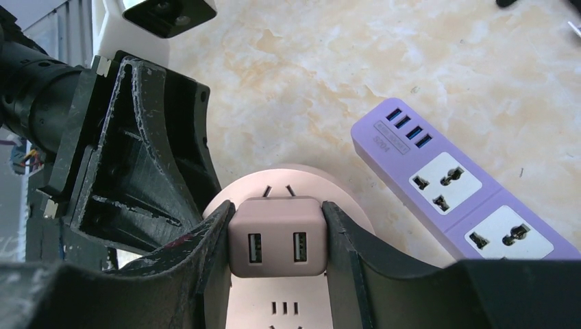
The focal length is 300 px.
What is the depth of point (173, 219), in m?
0.16
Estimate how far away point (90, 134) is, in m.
0.16
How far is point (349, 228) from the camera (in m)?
0.10
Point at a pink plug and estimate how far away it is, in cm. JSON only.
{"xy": [275, 236], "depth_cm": 11.6}
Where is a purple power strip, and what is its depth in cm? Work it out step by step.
Position in the image: (455, 188)
Edge pixels: (431, 233), (484, 171)
Span in the image = sqrt((484 - 431)^2 + (233 - 171)^2) = 82 px
Physical span: about 5.4 cm
Distance from the camera = focal length * physical span / span in the image = 300 * 5.4 / 82 = 19.8 cm
